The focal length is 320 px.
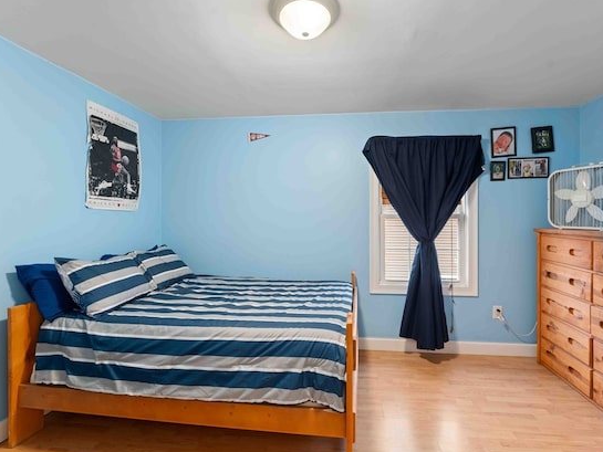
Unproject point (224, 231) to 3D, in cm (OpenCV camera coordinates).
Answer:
(-81, 6, 349)

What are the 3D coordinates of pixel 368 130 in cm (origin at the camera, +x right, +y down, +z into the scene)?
(69, -96, 320)

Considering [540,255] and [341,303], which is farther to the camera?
[540,255]

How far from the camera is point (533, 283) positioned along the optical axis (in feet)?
9.82

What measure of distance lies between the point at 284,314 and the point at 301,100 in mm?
1899

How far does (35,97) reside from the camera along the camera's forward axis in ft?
7.42

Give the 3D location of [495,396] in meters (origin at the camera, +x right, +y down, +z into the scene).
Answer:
(1.44, 1.26, 2.31)

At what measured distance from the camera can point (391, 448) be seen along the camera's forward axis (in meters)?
1.83

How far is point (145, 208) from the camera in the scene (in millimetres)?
3348

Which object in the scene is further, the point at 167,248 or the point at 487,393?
the point at 167,248

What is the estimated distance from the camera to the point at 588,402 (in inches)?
86.4

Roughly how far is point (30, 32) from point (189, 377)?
220cm

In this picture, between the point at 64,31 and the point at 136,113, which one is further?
the point at 136,113

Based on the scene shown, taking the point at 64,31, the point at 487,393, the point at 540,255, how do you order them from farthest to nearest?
the point at 540,255 > the point at 487,393 > the point at 64,31

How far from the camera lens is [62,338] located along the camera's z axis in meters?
1.95

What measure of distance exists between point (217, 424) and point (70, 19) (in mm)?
2353

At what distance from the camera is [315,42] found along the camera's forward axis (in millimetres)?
1946

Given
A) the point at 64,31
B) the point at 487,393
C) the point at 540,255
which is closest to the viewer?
the point at 64,31

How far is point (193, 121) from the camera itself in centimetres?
353

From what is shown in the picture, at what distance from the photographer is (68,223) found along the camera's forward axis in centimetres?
249

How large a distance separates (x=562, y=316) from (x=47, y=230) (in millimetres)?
3962

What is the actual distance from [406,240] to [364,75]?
5.39 feet

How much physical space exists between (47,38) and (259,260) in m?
2.32
